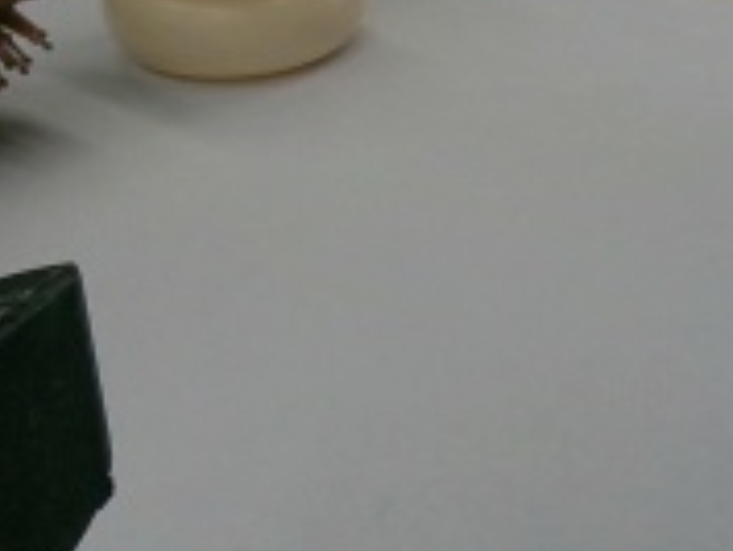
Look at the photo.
Operator: Find the depth of the spot at pixel (457, 229).
Robot: About 260 mm
Operator: From the spot at pixel (142, 387), how far is the spot at pixel (113, 234)?
Robot: About 71 mm
Operator: Which is farther from the spot the photo was taken from, the spot at pixel (55, 391) or the spot at pixel (142, 387)?
Robot: The spot at pixel (142, 387)
